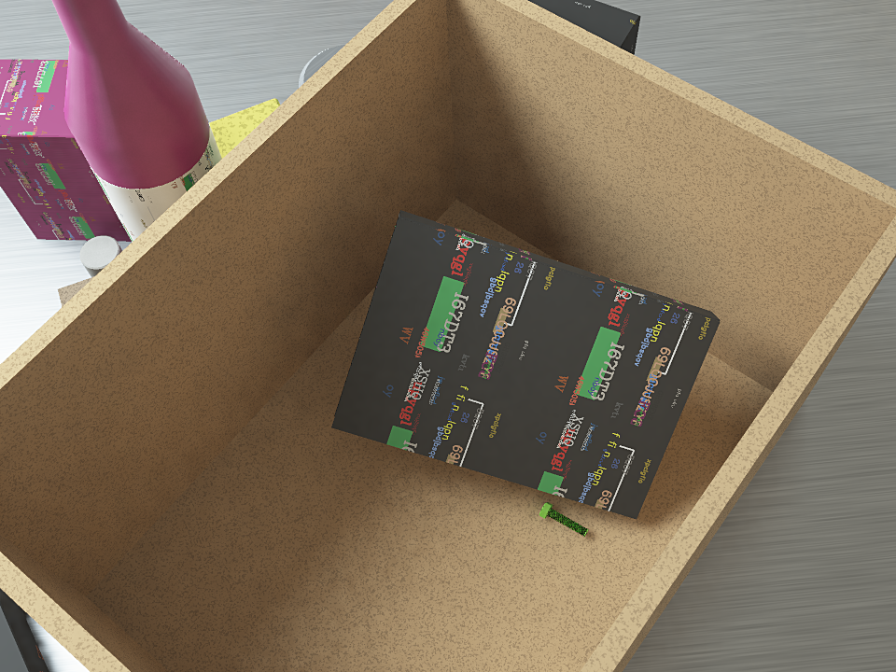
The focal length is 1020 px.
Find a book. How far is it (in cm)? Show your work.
Pixel: (522, 366)
Edges: (365, 318), (678, 420)
Span in the image = √((678 − 365)² + (420 − 318)²) = 329 px
True span ≈ 19.8 cm
Distance = focal length × true span / span in the image = 1020 × 19.8 / 329 = 61.4 cm
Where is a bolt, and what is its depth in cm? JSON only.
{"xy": [562, 519], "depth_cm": 64.3}
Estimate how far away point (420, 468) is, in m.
0.670
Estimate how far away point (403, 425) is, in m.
0.613
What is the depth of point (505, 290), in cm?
59.0
